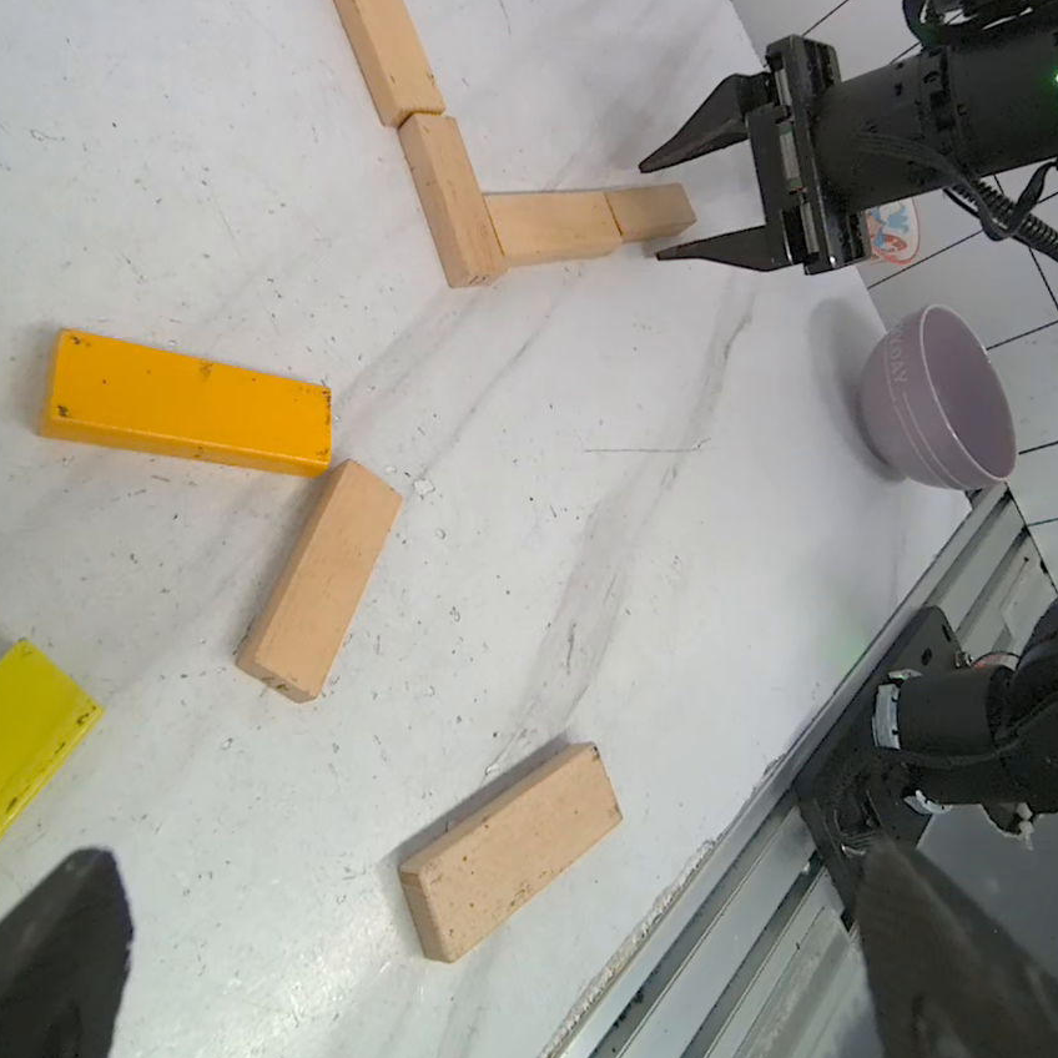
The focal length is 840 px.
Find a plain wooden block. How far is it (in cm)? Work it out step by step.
Pixel: (502, 855)
Edges: (478, 808), (541, 890)
Span in the image = √((541 − 478)² + (890 − 808)²) = 103 px
Physical span ≈ 3.5 cm
Depth = focal length × physical span / span in the image = 840 × 3.5 / 103 = 28.5 cm
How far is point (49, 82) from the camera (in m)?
0.290
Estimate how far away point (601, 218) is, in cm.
44.0
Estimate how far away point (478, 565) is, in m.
0.337
